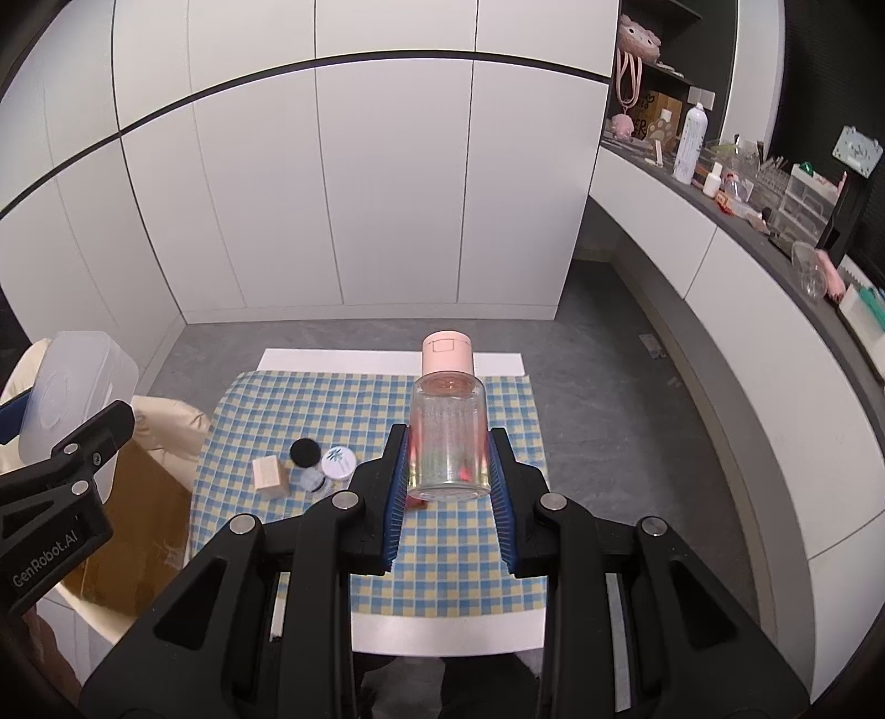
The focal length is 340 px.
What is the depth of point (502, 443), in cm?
10.6
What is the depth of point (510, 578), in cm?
39.6
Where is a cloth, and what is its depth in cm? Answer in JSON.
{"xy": [449, 570], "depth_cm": 40.5}
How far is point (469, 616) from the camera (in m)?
0.357
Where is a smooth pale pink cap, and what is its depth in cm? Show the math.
Pixel: (443, 350)
Opposite edges: (422, 353), (472, 352)
Size in pixels = √((472 - 422)² + (353 - 352)²) = 50 px
Physical size ≈ 1.9 cm
Distance from the camera = focal length · physical size / size in pixels = 340 · 1.9 / 50 = 12.9 cm
